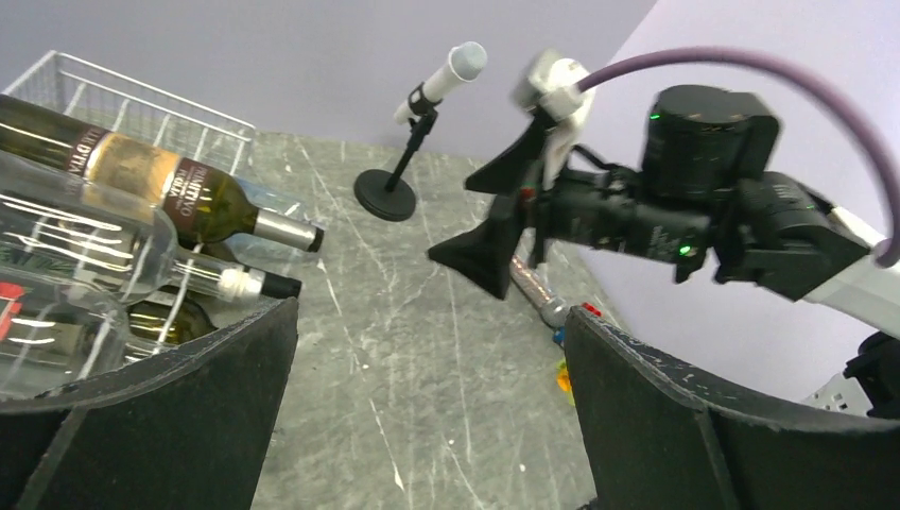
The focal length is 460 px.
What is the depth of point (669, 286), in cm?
90.5
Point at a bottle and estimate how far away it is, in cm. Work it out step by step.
Pixel: (83, 233)
Edge pixels: (123, 302), (154, 207)
Apparent size = sqrt((154 - 123)^2 + (302 - 207)^2) = 100 px
Physical size: about 8.0 cm
Depth = focal length * physical size / apparent size = 460 * 8.0 / 100 = 36.8 cm
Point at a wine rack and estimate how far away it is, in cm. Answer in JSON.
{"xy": [64, 84], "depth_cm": 49.1}
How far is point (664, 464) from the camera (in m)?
0.087
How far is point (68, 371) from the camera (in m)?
0.282
